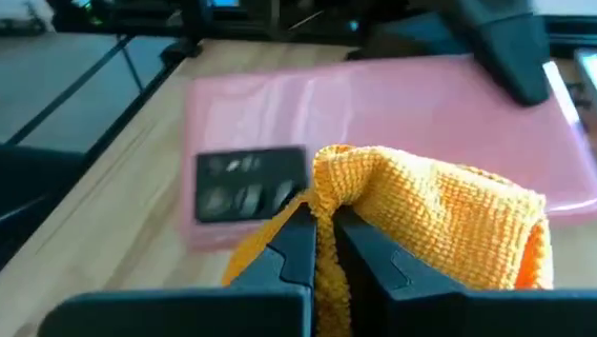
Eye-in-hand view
Question: At what distance from the camera does the spot at (x=70, y=65) appear? Give it in mm. Roughly is fine.
Answer: About 2047 millimetres

Question: Judging from the image, how far is the spot at (x=65, y=80) from the spot at (x=204, y=21)? Give it in mm. Roughly is fine.
Answer: About 1915 millimetres

Question: How far from the camera would you say the spot at (x=65, y=80) is? Give it in mm. Roughly is fine.
Answer: About 1938 millimetres

Question: For the spot at (x=102, y=158) and the spot at (x=102, y=272), whose distance to the camera is larger?
Answer: The spot at (x=102, y=158)

Question: The spot at (x=71, y=199) or the spot at (x=408, y=177), which one's closer?
Answer: The spot at (x=408, y=177)

